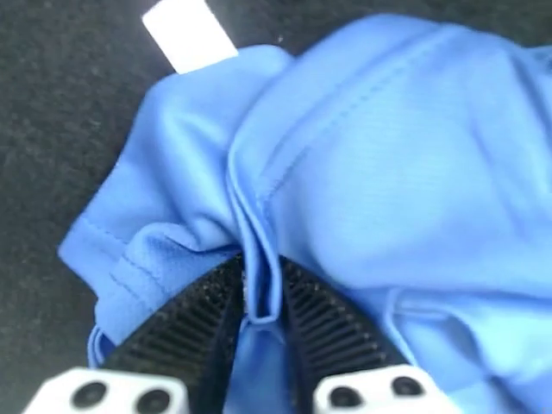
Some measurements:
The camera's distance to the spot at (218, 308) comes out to 104 mm.
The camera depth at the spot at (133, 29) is 117 mm.
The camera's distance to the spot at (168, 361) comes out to 85 mm.
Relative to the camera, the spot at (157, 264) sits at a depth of 129 mm.
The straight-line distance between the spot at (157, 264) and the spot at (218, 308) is 35 mm.
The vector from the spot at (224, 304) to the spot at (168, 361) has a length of 24 mm.
